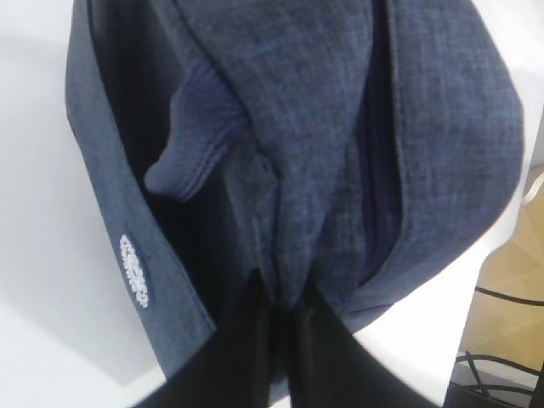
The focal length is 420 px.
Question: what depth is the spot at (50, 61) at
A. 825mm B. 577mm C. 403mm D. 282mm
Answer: D

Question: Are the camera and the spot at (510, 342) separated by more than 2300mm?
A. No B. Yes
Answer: A

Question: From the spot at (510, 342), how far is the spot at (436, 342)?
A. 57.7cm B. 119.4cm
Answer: B

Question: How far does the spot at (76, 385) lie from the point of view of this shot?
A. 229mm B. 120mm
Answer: A

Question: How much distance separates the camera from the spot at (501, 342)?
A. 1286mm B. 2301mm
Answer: A

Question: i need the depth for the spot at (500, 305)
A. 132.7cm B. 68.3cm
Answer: A

